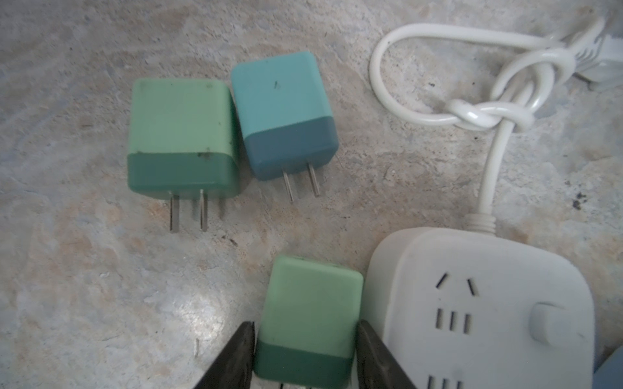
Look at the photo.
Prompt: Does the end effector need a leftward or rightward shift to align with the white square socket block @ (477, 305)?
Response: right

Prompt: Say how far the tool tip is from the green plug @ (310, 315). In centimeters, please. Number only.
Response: 1.3

